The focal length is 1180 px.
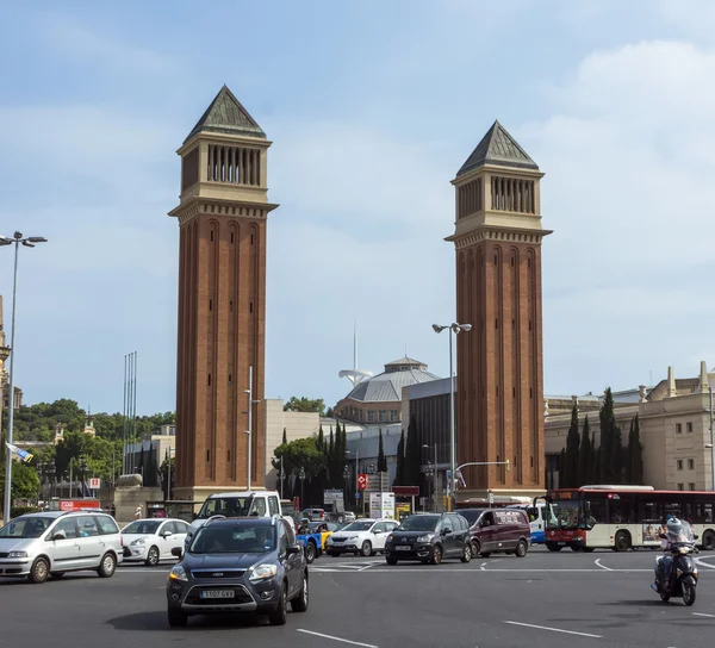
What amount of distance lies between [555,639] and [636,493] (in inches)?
1341

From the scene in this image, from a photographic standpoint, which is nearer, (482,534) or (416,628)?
(416,628)

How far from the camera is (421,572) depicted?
30.0m

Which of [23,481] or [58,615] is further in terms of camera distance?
[23,481]

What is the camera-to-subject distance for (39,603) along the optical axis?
19891 mm

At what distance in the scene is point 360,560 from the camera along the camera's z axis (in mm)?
38500

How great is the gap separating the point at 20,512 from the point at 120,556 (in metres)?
32.6

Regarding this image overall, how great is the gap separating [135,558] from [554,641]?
21105 millimetres

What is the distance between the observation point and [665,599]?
1995 cm

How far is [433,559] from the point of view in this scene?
3341 centimetres

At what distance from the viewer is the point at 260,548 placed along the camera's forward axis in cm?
1628

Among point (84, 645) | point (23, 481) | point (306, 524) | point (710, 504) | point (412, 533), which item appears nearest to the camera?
point (84, 645)

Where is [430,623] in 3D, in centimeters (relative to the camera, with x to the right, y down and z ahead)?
(103, 420, 1645)

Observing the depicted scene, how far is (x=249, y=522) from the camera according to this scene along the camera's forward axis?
1684 centimetres

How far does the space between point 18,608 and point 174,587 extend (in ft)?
15.3

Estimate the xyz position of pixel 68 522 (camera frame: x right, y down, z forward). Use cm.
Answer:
(-637, 438, 2592)

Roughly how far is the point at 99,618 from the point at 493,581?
1130 centimetres

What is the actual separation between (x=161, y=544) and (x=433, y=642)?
836 inches

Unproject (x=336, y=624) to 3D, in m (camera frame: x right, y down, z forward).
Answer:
(-0.29, 4.16, 16.23)

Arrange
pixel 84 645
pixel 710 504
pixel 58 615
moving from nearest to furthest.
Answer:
pixel 84 645 < pixel 58 615 < pixel 710 504

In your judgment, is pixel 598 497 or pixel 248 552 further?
pixel 598 497

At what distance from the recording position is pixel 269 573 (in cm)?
1555

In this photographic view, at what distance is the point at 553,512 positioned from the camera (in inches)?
1876
